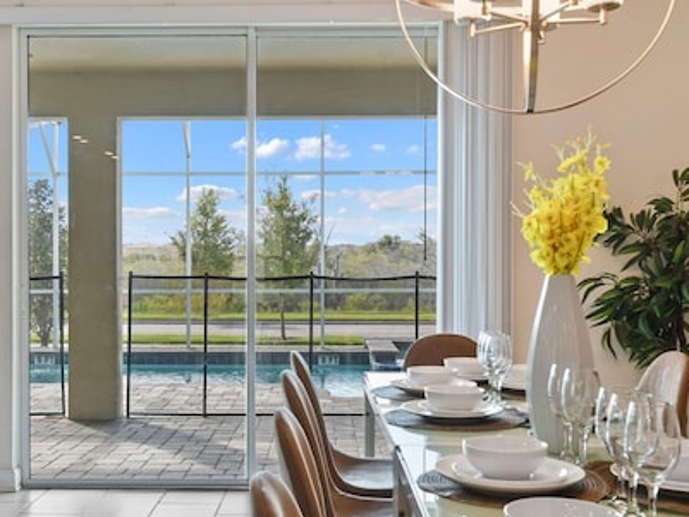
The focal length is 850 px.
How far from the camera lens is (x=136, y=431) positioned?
4.58m

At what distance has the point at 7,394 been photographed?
4329 mm

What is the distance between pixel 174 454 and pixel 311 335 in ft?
3.21

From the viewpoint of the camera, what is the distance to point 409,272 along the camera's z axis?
4.55 meters

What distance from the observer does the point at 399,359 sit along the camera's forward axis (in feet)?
15.0

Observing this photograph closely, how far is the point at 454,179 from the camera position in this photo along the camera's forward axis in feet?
14.4

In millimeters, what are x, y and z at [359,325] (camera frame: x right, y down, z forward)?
(81, 360, 4566)

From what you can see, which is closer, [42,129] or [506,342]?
[506,342]

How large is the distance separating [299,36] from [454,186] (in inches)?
44.7

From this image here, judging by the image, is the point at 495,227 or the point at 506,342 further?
the point at 495,227

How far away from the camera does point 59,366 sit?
453cm

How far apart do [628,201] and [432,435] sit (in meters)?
2.58

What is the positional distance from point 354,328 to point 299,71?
141cm

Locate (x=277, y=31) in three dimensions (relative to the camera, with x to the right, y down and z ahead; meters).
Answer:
(-0.36, -1.20, 4.45)

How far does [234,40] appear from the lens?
446 centimetres

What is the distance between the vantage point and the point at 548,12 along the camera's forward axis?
7.38 feet

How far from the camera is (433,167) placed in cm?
452

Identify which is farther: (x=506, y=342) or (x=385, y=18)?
(x=385, y=18)

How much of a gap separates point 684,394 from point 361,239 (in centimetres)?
218

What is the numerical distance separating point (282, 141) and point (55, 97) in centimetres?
124

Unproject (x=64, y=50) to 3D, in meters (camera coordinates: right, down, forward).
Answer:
(-1.50, -1.11, 4.44)
